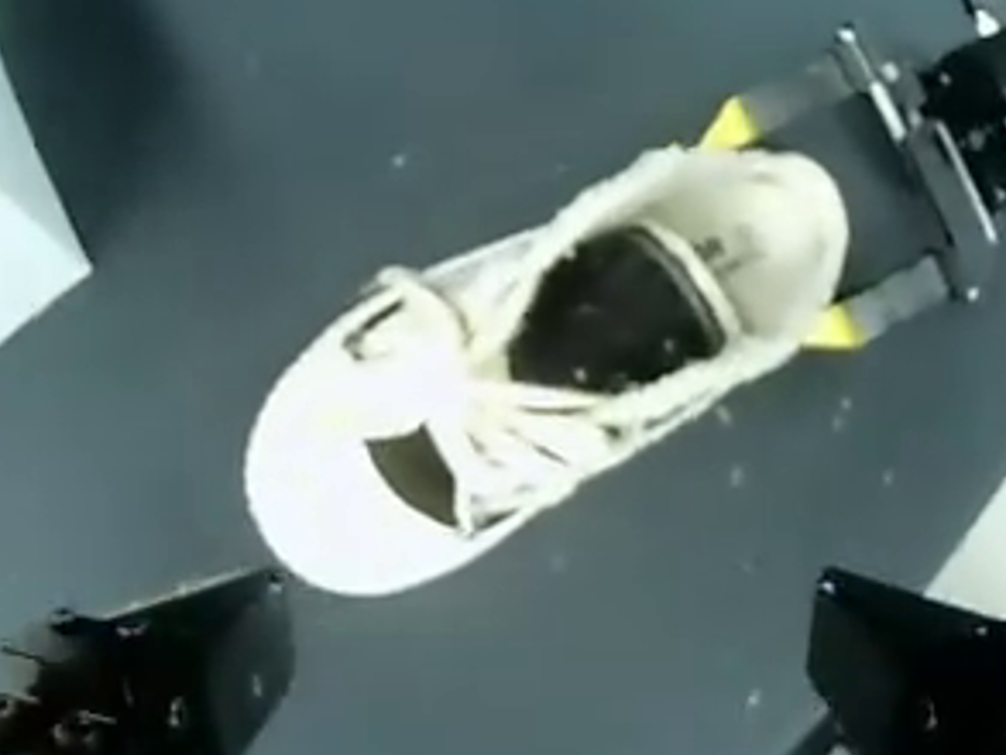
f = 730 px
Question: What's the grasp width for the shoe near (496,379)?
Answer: 7.5 centimeters

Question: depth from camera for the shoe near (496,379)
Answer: 21.2 centimeters

